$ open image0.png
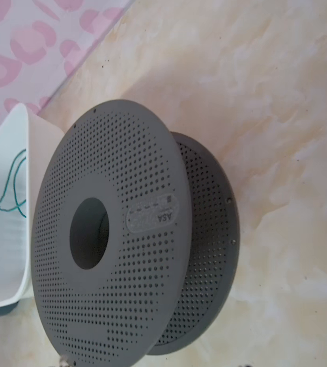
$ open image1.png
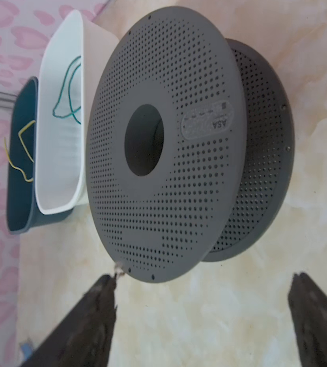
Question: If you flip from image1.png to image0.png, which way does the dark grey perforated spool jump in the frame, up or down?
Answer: down

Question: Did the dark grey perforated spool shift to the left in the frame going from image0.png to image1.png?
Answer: no

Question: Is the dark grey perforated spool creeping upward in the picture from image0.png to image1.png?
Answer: yes

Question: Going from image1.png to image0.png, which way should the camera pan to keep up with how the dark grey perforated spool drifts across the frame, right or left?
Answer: left

